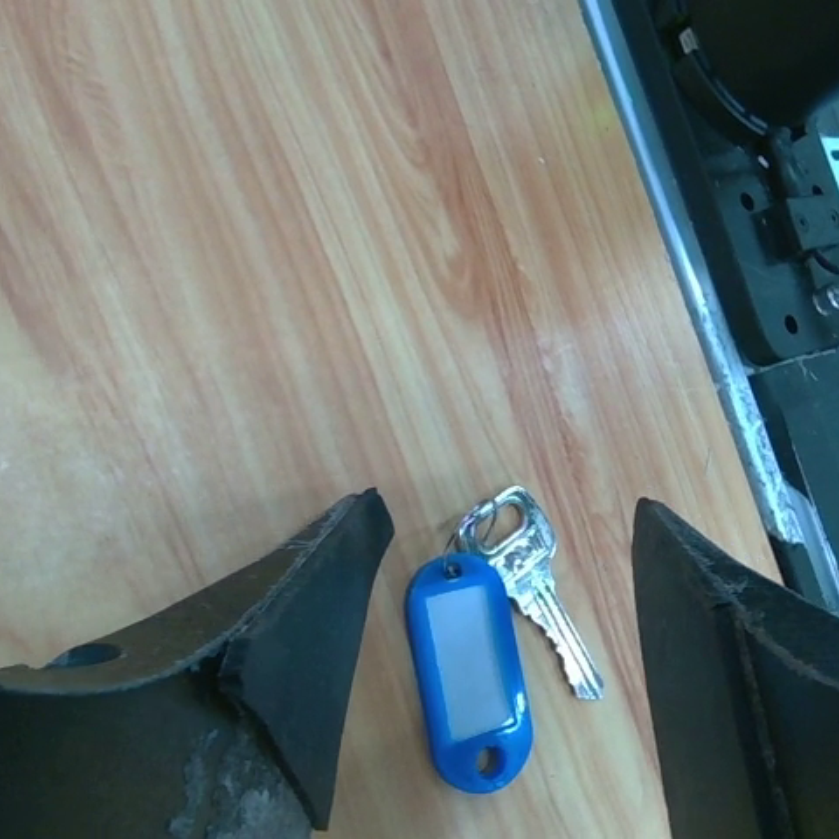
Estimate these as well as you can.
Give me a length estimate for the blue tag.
2 inches
